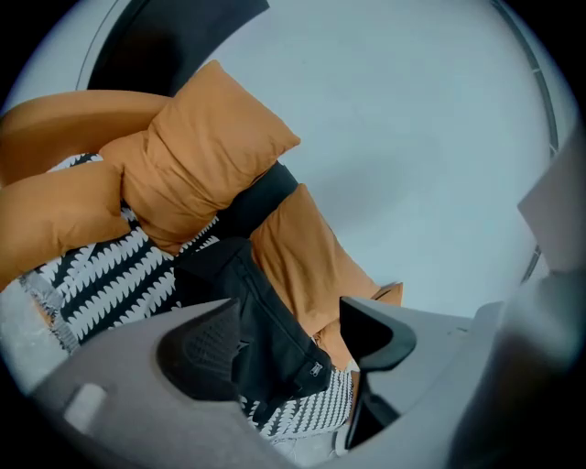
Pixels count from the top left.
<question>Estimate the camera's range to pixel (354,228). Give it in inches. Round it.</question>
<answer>21in</answer>
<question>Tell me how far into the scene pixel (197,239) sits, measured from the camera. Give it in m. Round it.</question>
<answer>0.37m</answer>
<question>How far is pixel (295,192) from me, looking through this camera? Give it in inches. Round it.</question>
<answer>14in</answer>
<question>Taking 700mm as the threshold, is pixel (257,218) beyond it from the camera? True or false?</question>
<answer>False</answer>
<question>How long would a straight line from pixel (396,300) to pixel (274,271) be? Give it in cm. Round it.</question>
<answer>68cm</answer>
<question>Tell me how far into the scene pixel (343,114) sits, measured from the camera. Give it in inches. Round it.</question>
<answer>14in</answer>
